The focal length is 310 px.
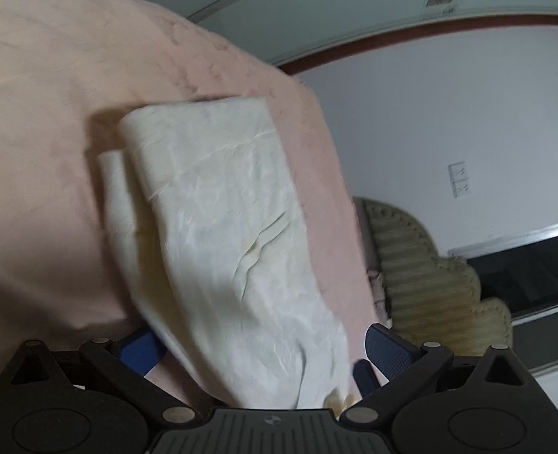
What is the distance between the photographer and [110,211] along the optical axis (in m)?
0.126

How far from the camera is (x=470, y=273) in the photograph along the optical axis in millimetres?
1437

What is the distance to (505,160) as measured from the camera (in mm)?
1286

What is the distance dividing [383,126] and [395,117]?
0.251ft

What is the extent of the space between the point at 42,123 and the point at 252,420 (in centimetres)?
13.9

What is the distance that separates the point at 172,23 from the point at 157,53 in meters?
0.055

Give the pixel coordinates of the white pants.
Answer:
[229, 238]

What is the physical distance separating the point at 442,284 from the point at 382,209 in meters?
0.528

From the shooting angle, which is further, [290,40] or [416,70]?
[416,70]

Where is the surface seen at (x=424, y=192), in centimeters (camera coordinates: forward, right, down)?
(145.4, 73.4, -18.5)

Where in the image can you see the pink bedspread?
(24, 146)

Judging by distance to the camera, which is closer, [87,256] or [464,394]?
[464,394]

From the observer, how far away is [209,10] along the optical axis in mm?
717

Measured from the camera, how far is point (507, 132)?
124.2 cm

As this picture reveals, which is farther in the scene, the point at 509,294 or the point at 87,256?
the point at 509,294

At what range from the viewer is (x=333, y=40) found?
1242 millimetres

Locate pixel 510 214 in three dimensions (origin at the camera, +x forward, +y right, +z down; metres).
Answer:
(1.349, 1.249, -0.090)

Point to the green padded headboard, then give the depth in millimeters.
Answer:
[422, 272], 1507 millimeters

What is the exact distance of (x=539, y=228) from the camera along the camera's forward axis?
4.287ft

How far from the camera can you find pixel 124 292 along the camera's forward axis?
126 mm
